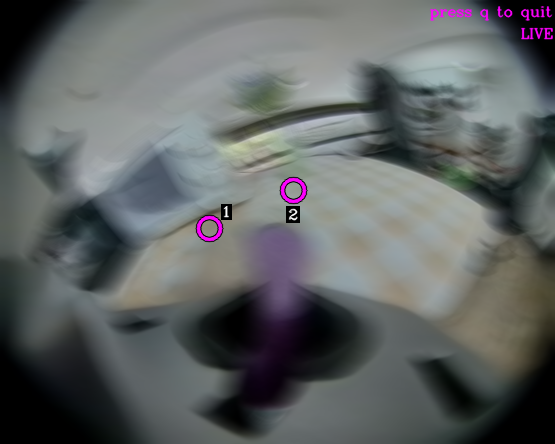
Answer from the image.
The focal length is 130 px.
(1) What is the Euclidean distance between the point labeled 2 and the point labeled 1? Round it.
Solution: Around 21 cm, point to point.
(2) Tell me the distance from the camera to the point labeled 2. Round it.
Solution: 31 cm from the camera.
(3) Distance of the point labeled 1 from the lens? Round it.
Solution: That's 27 cm.
